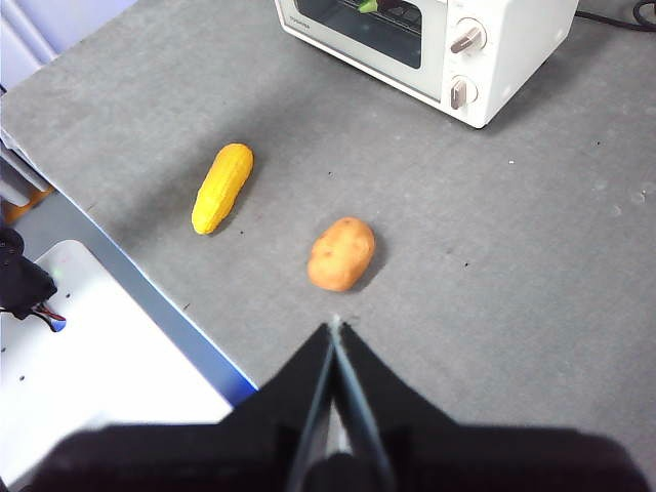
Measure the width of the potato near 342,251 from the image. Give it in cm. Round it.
6
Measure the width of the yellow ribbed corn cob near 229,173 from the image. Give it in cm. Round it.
4
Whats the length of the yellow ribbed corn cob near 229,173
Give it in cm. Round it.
13
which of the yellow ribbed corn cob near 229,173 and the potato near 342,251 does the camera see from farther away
yellow ribbed corn cob
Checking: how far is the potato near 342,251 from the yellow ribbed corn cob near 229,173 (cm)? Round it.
19
